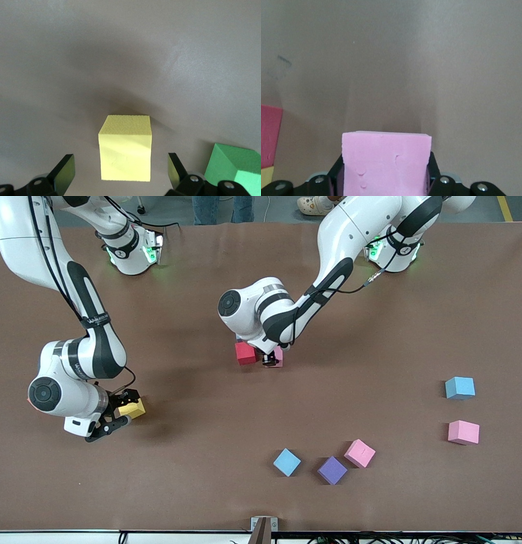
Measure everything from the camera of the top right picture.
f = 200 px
Q: What's nearer the camera in this picture, the pink block located at (385, 166) or the spot at pixel (339, 51)?
A: The nearer one is the pink block located at (385, 166).
Q: is the spot at pixel (300, 16) behind the spot at pixel (413, 147) depth-wise
A: yes
Q: What's the distance to the spot at pixel (342, 34) from the camera position? A rough figure will do.
A: I'd estimate 9 in.
Q: Work out how far the spot at pixel (440, 126) is from the camera's viewpoint. A rough figure will do.
A: The spot at pixel (440, 126) sits about 8 in away.
Q: Give me the depth of the spot at pixel (380, 120). A rough figure will do.
A: Maybe 8 in.
Q: Give me the direct distance from the spot at pixel (300, 16) to the pink block located at (385, 166). A rough figure will do.
A: 8 in
Q: Depth to the spot at pixel (396, 176), please. A rough figure will do.
A: Somewhere near 5 in.
